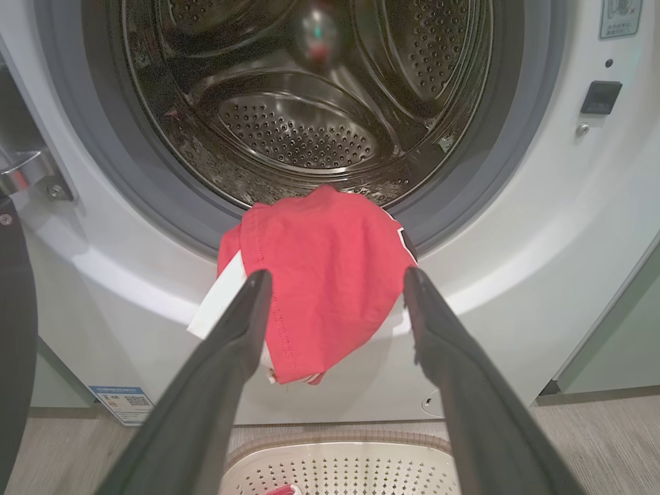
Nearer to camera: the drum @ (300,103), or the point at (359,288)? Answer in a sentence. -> In the comparison between the drum @ (300,103) and the point at (359,288), the closer to the camera is the point at (359,288).
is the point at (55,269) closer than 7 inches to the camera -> no
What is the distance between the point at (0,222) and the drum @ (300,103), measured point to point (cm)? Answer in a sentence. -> The actual distance between the point at (0,222) and the drum @ (300,103) is close to 46 centimetres.
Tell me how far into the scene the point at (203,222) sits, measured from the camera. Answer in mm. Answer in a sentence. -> The point at (203,222) sits 306 millimetres from the camera.
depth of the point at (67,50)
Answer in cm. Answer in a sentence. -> From the lens, the point at (67,50) is about 21 centimetres away.
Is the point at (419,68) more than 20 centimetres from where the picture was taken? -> yes
